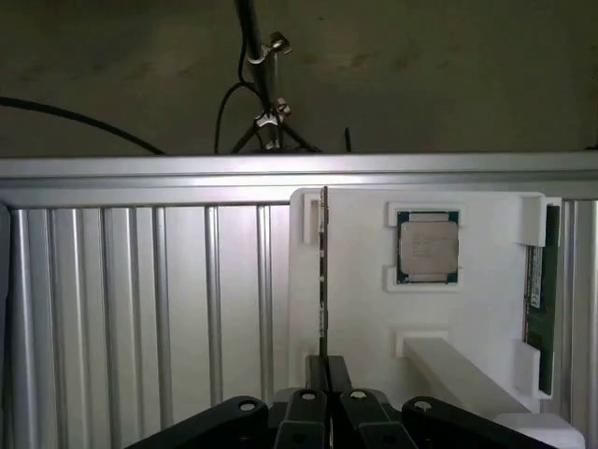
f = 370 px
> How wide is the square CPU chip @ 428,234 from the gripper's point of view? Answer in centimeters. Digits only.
4.3
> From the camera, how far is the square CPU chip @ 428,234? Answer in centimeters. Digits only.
26.0
